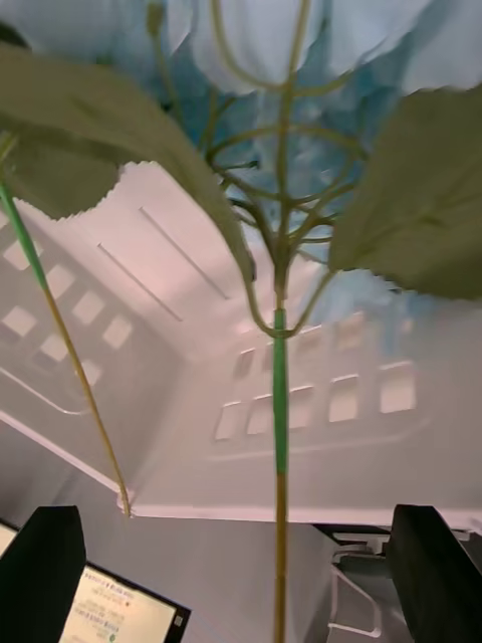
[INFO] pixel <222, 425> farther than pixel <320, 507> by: 0.07 m
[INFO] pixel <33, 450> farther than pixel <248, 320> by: 1.27 m
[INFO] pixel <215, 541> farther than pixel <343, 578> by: 0.30 m
